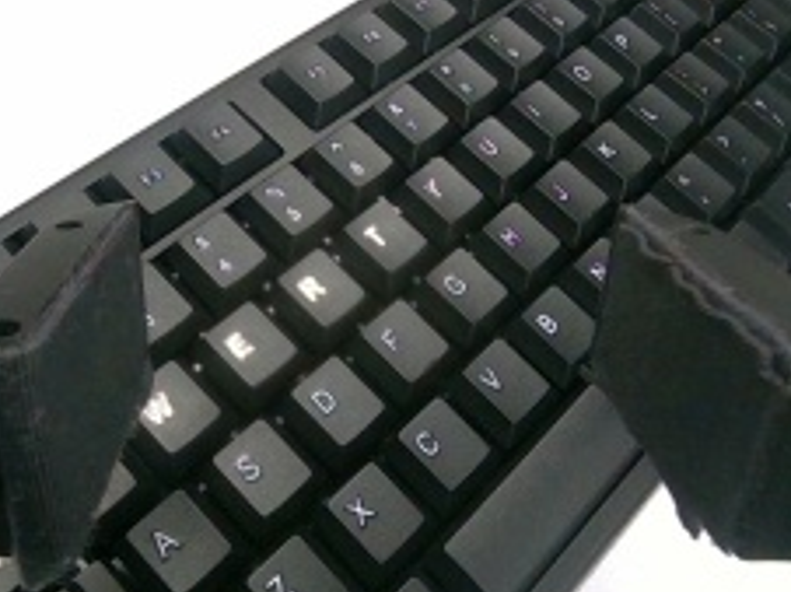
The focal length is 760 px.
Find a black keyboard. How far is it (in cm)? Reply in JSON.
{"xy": [701, 61], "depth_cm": 20.2}
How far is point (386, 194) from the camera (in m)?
0.171
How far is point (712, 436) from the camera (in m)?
0.084
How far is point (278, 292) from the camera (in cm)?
15.3
